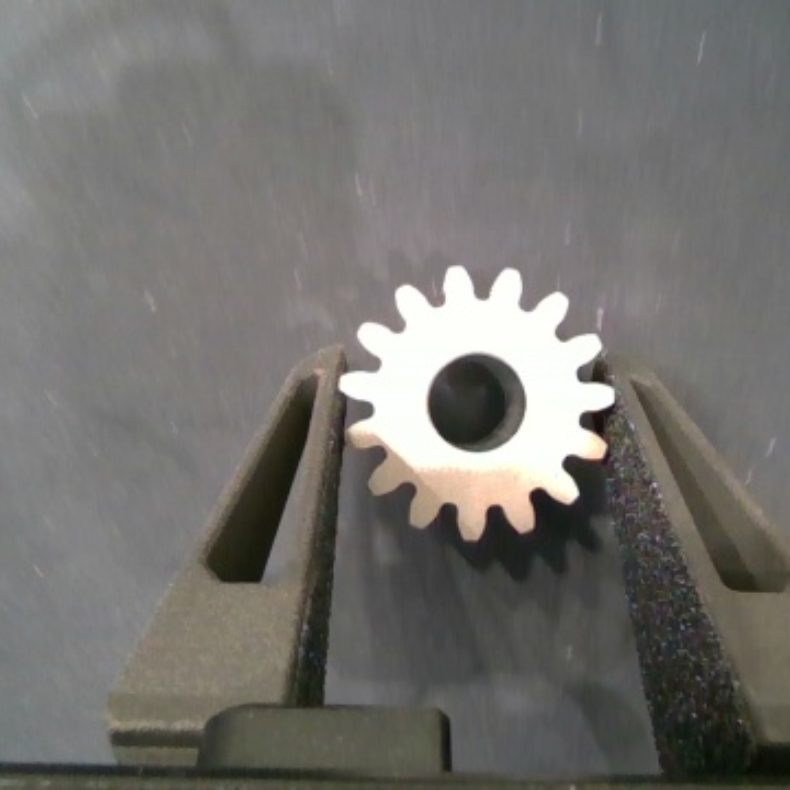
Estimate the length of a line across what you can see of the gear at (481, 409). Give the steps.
True size ≈ 3.7 cm
Edges: (443, 306), (527, 530)
Apparent size = √((527 − 443)² + (530 − 306)²) = 239 px
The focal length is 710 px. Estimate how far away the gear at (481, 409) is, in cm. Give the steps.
Distance = focal length × true size ÷ apparent size = 710 × 3.7 ÷ 239 = 11.0 cm
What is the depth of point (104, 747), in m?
0.14
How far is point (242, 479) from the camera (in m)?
0.09
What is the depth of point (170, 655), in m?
0.07
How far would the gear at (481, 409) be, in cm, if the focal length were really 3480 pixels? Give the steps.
Distance = focal length × true size ÷ apparent size = 3480 × 3.7 ÷ 239 = 53.9 cm
